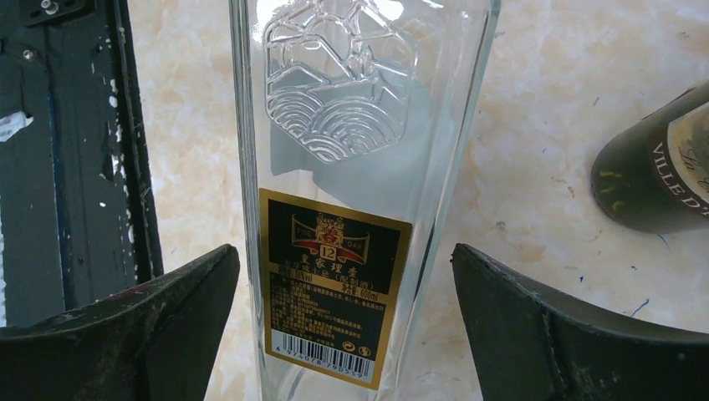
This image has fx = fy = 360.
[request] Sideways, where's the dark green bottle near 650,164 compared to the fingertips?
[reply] 6.3 inches to the right
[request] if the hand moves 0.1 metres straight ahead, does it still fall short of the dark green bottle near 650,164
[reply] Nope
